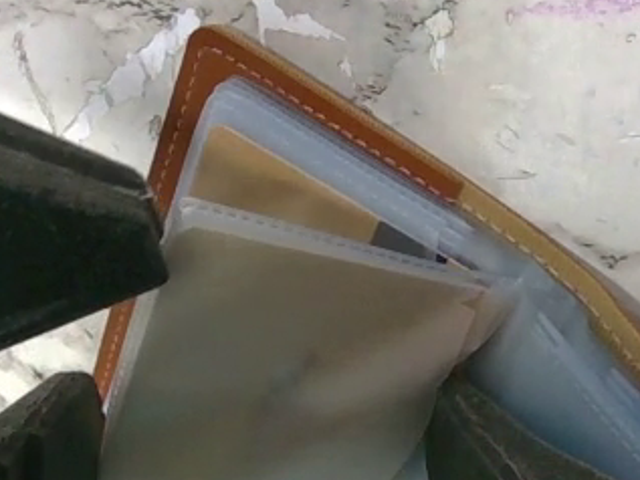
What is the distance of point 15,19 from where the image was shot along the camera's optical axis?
205mm

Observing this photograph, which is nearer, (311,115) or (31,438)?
(31,438)

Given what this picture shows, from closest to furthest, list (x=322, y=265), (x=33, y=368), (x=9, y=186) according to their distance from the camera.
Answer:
1. (x=9, y=186)
2. (x=322, y=265)
3. (x=33, y=368)

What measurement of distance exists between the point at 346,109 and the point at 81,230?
57 mm

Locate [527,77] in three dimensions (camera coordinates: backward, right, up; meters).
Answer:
(-0.132, 0.031, 0.024)

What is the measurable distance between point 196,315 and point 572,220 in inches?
2.27

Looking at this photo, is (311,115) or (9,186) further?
(311,115)

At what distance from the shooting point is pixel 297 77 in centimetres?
15.8

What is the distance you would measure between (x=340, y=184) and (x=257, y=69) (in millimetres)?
31

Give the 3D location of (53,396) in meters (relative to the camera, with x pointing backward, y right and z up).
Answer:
(-0.128, -0.040, -0.023)

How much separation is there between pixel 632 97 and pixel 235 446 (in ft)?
0.256

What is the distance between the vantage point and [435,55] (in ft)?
0.463

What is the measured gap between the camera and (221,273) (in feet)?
0.413

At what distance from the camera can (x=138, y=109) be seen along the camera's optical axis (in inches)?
7.33

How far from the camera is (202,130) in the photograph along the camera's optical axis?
160 millimetres

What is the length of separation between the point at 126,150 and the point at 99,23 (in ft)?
0.090

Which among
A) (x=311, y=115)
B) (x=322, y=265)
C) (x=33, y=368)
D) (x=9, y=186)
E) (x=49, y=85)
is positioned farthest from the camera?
(x=33, y=368)

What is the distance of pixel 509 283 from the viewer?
13.2 cm

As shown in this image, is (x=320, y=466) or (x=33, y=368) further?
(x=33, y=368)

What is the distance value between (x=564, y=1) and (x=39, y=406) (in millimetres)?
94

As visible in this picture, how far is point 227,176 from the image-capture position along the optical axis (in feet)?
0.499

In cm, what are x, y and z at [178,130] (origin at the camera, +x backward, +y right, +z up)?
(-17.3, -2.8, 2.1)

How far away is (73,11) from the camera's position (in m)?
0.191
